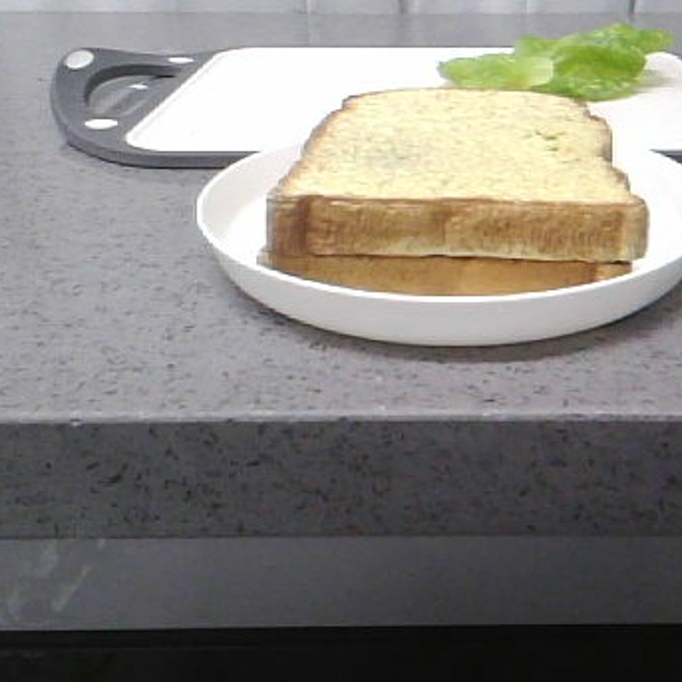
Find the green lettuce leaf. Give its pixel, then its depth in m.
(589, 64), 0.545 m
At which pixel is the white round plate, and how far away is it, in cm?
(239, 201), 37.8 cm
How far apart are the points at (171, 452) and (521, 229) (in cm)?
11.8
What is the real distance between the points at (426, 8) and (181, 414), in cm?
65.0
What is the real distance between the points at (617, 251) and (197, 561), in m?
0.159
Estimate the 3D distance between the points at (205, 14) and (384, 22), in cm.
15.5
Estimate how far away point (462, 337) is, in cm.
27.9
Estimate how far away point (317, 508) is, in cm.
27.0
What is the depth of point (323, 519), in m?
0.271
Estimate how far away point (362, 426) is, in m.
0.260
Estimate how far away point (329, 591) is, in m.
0.306
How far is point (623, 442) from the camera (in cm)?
26.2
